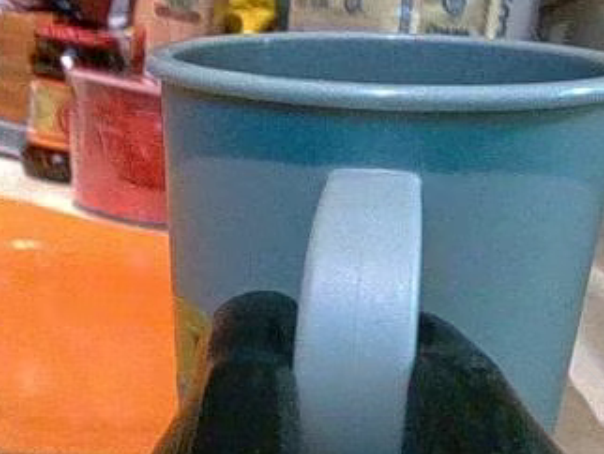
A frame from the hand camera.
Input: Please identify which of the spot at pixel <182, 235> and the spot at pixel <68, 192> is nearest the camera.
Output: The spot at pixel <182, 235>.
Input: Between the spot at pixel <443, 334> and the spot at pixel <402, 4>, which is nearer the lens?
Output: The spot at pixel <443, 334>.
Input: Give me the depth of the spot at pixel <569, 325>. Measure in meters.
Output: Roughly 0.131 m.
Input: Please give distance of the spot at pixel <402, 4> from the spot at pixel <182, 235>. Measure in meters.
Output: Roughly 0.346 m.
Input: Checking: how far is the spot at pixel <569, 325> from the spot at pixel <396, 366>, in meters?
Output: Roughly 0.067 m.
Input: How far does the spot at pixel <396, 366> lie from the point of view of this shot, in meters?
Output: Roughly 0.075 m.
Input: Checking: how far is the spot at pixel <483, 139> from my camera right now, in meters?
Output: Roughly 0.100 m.
